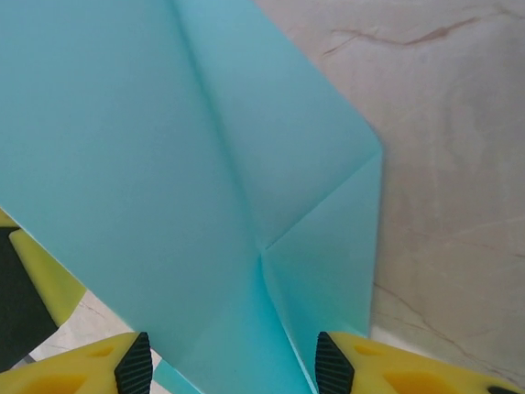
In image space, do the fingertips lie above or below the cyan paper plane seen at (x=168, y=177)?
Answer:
below
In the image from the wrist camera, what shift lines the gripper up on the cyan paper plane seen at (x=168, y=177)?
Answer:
left by 1.9 cm / up by 3.6 cm
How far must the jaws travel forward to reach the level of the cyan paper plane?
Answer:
3.0 cm
